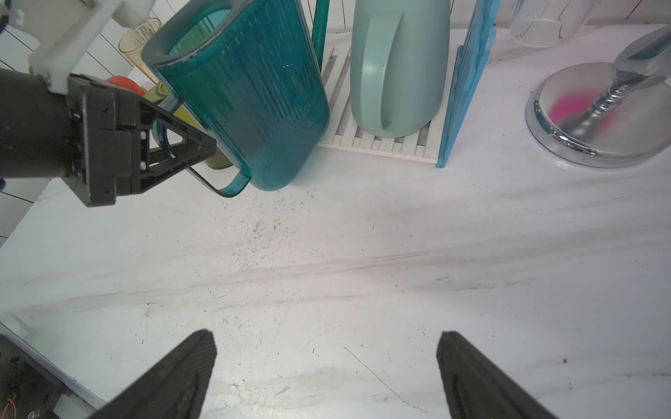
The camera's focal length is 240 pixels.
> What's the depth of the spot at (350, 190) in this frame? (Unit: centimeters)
35.4
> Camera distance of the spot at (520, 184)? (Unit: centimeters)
30.2
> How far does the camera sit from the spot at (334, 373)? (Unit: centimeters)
26.9
